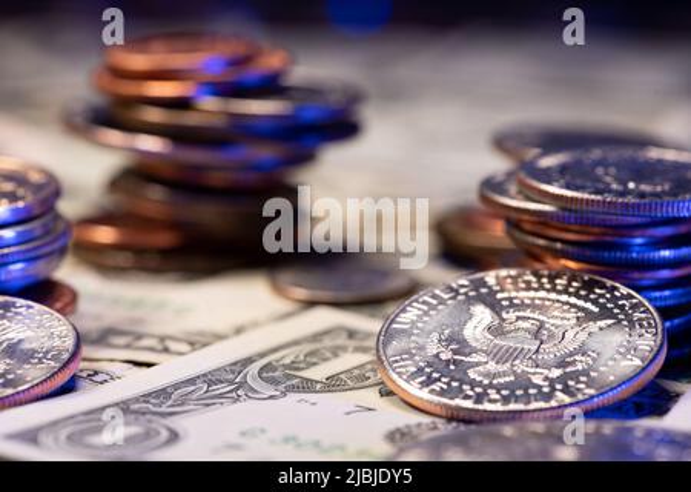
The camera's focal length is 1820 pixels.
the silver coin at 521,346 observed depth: 18.0 cm
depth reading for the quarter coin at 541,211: 18.9 cm
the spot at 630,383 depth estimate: 17.3 cm
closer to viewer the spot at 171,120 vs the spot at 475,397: The spot at 475,397
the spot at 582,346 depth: 17.9 cm
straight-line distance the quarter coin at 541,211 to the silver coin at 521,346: 1.6 cm
